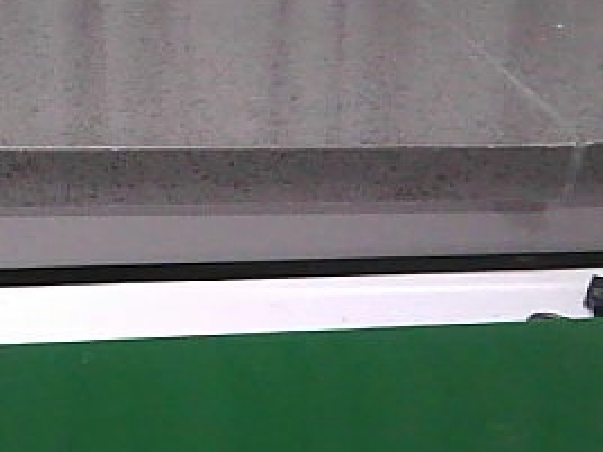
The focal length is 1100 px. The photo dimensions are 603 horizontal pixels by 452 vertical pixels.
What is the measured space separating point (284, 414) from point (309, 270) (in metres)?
0.267

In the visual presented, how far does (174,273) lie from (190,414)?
0.255 m

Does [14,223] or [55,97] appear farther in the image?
[55,97]

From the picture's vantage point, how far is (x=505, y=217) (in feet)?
2.483

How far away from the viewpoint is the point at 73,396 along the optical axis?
18.69 inches

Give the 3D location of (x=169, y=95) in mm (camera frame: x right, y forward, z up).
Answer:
(-88, 741, 87)

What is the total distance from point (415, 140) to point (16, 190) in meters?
0.250

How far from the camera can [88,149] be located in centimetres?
65.1

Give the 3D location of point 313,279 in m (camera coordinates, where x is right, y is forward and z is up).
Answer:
(0.008, 0.732, -0.036)

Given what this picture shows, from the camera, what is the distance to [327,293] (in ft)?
2.359

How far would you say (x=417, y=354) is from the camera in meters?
0.534

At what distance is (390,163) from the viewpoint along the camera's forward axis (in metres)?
0.702

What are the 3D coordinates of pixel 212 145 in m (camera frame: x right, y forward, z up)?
(-0.054, 0.673, 0.049)

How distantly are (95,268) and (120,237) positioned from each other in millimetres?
28

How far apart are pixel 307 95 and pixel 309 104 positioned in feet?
0.050

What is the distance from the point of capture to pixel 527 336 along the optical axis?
55.8cm

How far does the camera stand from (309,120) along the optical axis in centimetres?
72.6

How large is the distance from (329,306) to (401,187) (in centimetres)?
8.9

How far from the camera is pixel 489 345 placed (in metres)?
0.546
